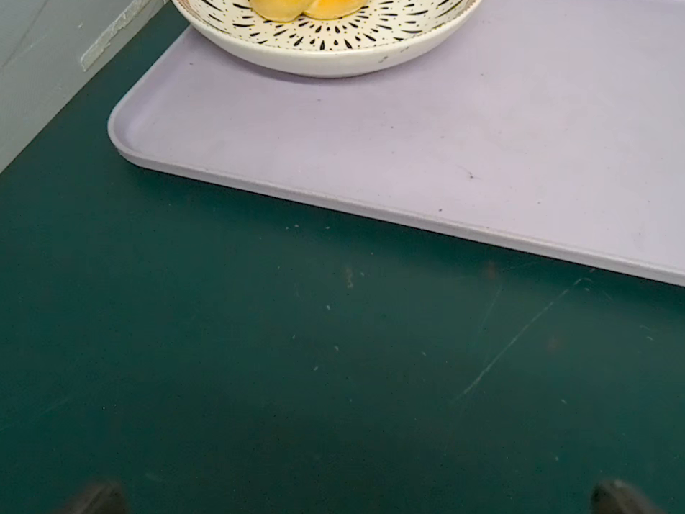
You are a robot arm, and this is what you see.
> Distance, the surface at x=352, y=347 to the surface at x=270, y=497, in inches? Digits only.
2.2
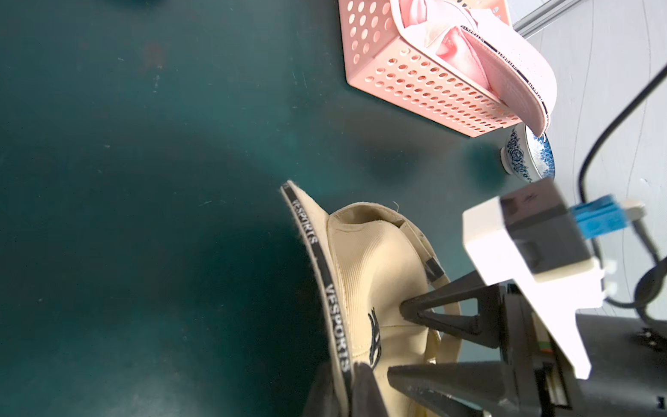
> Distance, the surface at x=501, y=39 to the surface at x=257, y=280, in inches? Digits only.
16.8
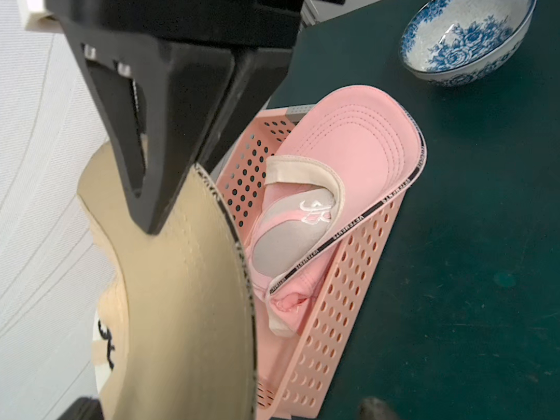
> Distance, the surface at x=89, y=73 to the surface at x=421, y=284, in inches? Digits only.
12.5
